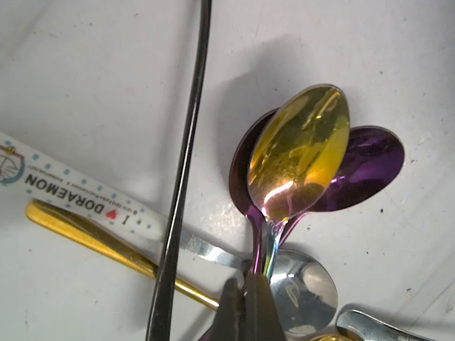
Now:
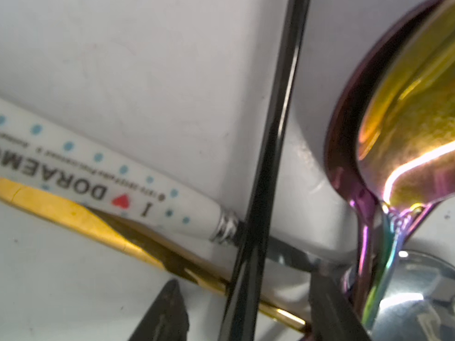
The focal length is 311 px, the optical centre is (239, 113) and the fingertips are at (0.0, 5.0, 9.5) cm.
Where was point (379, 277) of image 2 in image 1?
[266, 268]
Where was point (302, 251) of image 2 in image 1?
[224, 252]
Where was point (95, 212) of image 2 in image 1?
[92, 224]
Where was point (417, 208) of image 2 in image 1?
[285, 221]
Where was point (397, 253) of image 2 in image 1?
[276, 251]
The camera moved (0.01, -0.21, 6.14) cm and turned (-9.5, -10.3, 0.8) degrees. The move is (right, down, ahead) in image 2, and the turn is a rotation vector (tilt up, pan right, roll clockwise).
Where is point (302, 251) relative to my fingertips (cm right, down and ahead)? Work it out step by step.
In image 1: (224, 252)
Lens distortion: small
Corrected for the turn = (224, 252) rotated by (9.5, 10.3, -0.8) degrees = (281, 194)
Shift in y = 194 - 251 = -57 px
Pixels from centre = 194 - 113 = 81 px
Depth = (focal length × move down - pixels from centre × move ahead) / shift = (311 × (-0.21) - 81 × 6.14) / (-57) = (-65.31 - 497.34) / (-57) = -562.65 / (-57) = 9.9 cm
Right of the camera ≈ 2.0 cm
Down from the camera ≈ 4.1 cm
From the fingertips = (right, down, depth) - fingertips = (2.0, 4.1, 9.9) - (0.0, 5.0, 9.5) = (2.0, -0.9, 0.4) cm
Would closing now pinch that exact spot? maybe
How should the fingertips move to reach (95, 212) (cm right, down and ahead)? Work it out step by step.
In image 1: (92, 224)
Lens distortion: small
Corrected for the turn = (92, 224) rotated by (9.5, 10.3, -0.8) degrees = (161, 165)
Shift in x = 161 - 95 = 66 px
Pixels from centre = 161 - 239 = -78 px
Depth = (focal length × move right - pixels from centre × move ahead) / shift = (311 × 0.01 - (-78) × 6.14) / 66 = (3.11 - (-478.92)) / 66 = 482.03 / 66 = 7.3 cm
Right of the camera = (x - centre x) × depth / focal length = (95 - 239) × 7.3 / 311 = -3.4 cm
Down from the camera = (y - centre y) × depth / focal length = (212 - 113) × 7.3 / 311 = 2.3 cm
From the fingertips = (right, down, depth) - fingertips = (-3.4, 2.3, 7.3) - (0.0, 5.0, 9.5) = (-3.4, -2.7, -2.2) cm
Would closing now pinch that exact spot? no
